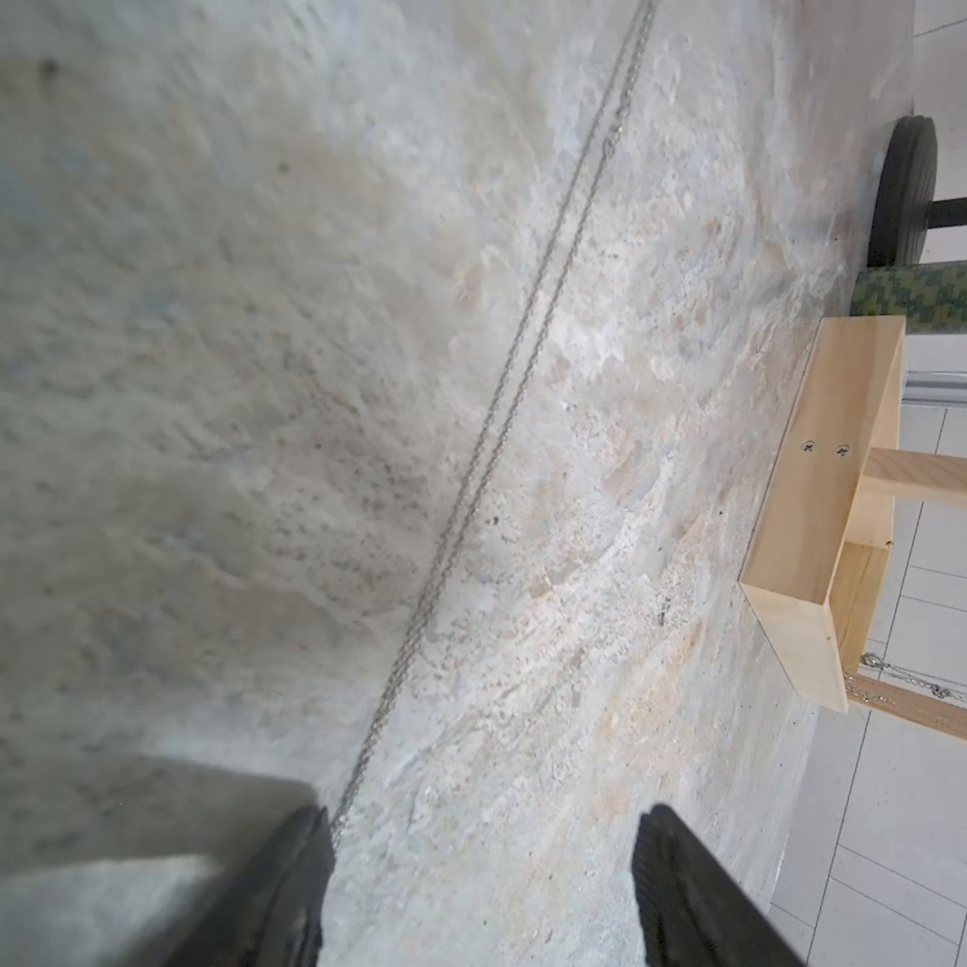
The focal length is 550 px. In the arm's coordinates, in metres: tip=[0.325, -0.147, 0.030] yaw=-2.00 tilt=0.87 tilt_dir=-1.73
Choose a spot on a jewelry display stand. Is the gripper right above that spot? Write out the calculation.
Jewelry display stand: pixel (817, 508)
Where the gripper would land: (395, 762)
Error right in the image: about 0.245 m
Error up in the image: about 0.005 m
Image right, in the arm's axes = (cos(yaw), sin(yaw)) = (cos(-2.00), sin(-2.00)) = (-0.416, -0.909)
Image up, in the arm's axes = (-sin(yaw), cos(yaw)) = (0.909, -0.416)
Move = error right * image right + error up * image up = 0.245 * (-0.416, -0.909) + 0.005 * (0.909, -0.416) = (-0.097, -0.225) m
Goal = tip + move = (0.325, -0.147) + (-0.097, -0.225) = (0.228, -0.372) m
Length of the move = sqrt((-0.097)^2 + (-0.225)^2) = 0.245 m
Lined up (within 0.02 m)? 0.245 >= 0.02, so no
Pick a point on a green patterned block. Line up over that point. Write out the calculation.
Green patterned block: pixel (927, 296)
Where the gripper would land: (395, 762)
Error right in the image: about 0.379 m
Error up in the image: about 0.105 m
Image right, in the arm's axes = (cos(yaw), sin(yaw)) = (cos(-2.00), sin(-2.00)) = (-0.416, -0.909)
Image up, in the arm's axes = (-sin(yaw), cos(yaw)) = (0.909, -0.416)
Move = error right * image right + error up * image up = 0.379 * (-0.416, -0.909) + 0.105 * (0.909, -0.416) = (-0.062, -0.388) m
Goal = tip + move = (0.325, -0.147) + (-0.062, -0.388) = (0.263, -0.535) m
Length of the move = sqrt((-0.062)^2 + (-0.388)^2) = 0.393 m
Already lined up (within 0.02 m)? 0.393 >= 0.02, so no
